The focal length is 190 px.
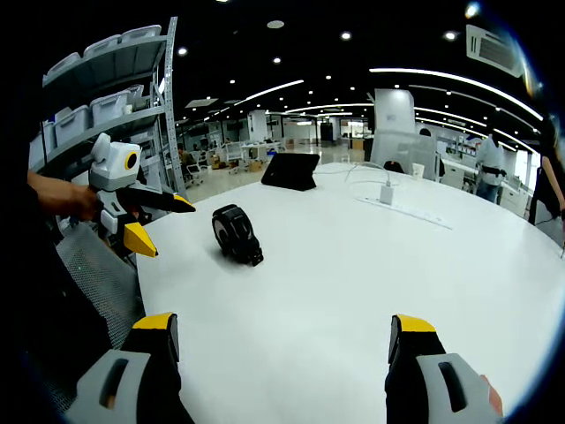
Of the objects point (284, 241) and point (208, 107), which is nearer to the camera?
point (284, 241)

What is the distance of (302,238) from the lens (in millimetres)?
355

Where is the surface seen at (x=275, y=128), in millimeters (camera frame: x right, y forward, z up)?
(-239, 4875, 2791)

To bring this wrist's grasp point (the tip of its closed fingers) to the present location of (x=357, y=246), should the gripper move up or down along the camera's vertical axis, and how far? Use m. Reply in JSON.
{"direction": "up", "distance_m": 0.025}

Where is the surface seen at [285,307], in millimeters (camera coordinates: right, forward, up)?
(2, 215, -101)

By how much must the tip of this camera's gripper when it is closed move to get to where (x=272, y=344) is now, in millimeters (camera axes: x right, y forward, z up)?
(-17, 44, -65)

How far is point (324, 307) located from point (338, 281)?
0.051m

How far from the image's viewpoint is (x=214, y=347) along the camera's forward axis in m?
0.164

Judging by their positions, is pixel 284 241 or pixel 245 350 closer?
pixel 245 350

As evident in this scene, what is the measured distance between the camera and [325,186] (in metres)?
0.654

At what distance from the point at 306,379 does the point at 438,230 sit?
0.418m

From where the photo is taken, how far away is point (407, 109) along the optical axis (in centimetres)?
343.0

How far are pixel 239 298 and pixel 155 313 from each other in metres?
0.131

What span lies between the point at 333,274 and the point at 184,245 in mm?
307

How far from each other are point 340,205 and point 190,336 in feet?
1.488

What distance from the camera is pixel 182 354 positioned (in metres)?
0.150

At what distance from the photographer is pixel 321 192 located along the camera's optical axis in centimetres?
59.5

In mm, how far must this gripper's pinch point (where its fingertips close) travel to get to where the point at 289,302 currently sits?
103

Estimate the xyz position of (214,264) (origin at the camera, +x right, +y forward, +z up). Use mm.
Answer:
(-120, 300, -67)

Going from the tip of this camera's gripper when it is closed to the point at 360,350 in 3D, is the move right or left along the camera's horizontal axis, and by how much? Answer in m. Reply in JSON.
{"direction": "right", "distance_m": 0.075}

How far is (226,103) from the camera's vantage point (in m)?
4.564

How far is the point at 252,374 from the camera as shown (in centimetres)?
13.8

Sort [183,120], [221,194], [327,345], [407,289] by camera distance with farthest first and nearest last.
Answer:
[183,120] > [221,194] > [407,289] > [327,345]

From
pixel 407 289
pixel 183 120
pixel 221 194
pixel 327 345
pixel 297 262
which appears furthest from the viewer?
pixel 183 120

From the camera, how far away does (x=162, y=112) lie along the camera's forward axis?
0.704 meters

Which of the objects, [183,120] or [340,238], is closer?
[340,238]

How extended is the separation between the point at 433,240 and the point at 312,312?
0.305 meters
